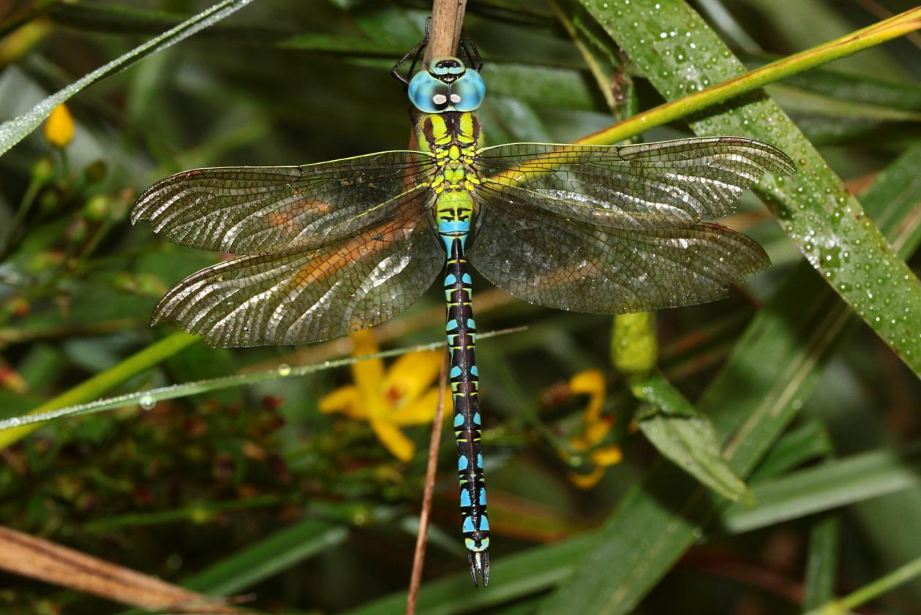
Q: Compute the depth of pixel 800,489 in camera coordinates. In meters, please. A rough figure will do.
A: 0.20 m
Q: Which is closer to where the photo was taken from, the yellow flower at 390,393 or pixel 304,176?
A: pixel 304,176
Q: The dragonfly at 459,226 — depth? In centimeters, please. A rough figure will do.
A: 18 cm
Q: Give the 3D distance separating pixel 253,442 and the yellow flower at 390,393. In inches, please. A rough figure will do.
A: 1 in
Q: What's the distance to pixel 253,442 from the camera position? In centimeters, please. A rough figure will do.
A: 19 cm
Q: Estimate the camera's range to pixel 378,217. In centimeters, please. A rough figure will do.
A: 18 cm
